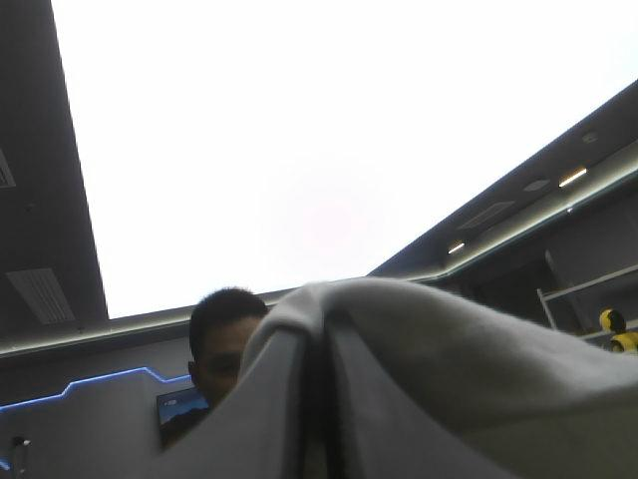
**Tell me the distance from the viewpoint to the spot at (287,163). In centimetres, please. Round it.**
It's about 249 centimetres away.

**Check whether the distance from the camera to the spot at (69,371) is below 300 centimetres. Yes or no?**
no

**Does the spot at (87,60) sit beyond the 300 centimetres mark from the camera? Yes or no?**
no

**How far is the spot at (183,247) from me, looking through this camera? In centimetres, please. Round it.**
It's roughly 321 centimetres from the lens.

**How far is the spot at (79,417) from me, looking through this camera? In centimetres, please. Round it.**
552 centimetres or so.

